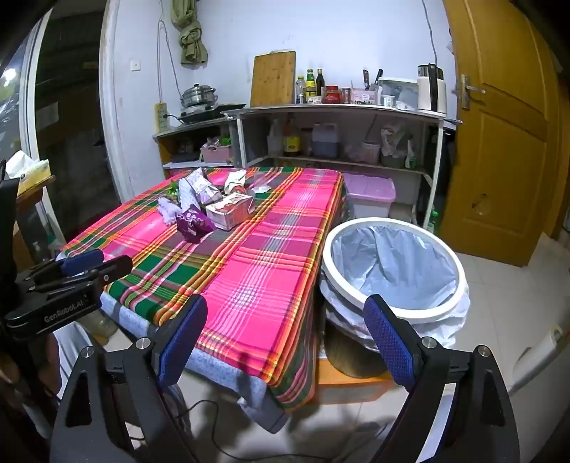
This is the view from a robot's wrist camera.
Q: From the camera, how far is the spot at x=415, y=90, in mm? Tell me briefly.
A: Relative to the camera, the spot at x=415, y=90 sits at a depth of 773 mm.
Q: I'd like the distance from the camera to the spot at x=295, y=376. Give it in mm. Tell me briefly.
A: The spot at x=295, y=376 is at a depth of 198 mm.
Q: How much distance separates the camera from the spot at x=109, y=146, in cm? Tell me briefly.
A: The distance between the lens and the spot at x=109, y=146 is 104.4 cm.
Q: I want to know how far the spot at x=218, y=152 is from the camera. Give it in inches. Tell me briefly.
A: The distance from the camera to the spot at x=218, y=152 is 45.5 in.
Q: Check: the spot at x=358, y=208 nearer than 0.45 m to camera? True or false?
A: False
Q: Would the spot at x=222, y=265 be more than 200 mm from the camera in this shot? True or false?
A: True
